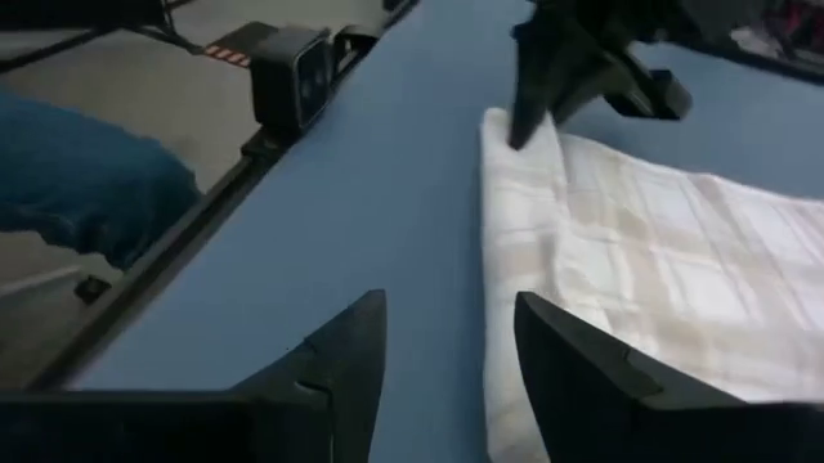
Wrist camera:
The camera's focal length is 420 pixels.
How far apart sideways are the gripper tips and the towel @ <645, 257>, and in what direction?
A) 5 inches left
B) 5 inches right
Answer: B
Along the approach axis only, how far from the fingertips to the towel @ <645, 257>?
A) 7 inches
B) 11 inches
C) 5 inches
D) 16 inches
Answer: C
